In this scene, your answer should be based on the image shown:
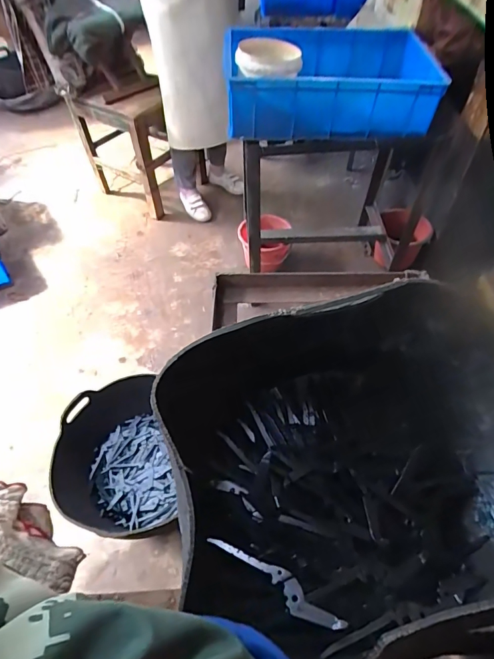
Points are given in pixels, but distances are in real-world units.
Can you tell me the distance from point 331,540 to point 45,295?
1.645m

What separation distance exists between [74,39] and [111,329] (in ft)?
3.484

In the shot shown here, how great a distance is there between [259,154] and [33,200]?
1.802 meters

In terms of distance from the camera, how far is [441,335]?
469 millimetres

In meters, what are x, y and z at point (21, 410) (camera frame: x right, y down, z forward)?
(-0.792, 0.284, 1.427)

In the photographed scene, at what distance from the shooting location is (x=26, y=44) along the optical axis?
5.978ft

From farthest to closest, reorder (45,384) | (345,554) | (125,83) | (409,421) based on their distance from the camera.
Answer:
(125,83), (45,384), (409,421), (345,554)

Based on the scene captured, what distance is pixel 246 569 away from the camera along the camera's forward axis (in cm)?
41.4

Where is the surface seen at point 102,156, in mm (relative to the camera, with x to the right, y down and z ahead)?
(-719, -862, 2025)

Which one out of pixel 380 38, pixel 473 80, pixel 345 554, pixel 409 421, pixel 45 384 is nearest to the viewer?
pixel 345 554

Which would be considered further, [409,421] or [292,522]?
[409,421]

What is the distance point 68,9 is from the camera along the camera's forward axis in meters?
1.425

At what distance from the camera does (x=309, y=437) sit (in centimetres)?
49.7

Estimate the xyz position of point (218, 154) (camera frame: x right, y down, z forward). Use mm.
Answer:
(-135, -814, 1891)

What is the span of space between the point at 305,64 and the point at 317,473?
1.068 m

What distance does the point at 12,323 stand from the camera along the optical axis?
5.508 ft

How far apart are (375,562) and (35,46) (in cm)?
226.6

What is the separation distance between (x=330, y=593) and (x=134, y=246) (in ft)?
6.028

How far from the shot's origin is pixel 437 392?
0.501 metres

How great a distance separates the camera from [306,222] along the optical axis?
1941 mm

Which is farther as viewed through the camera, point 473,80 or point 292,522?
point 473,80

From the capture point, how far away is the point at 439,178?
56.03 inches

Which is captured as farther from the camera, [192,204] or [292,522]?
[192,204]
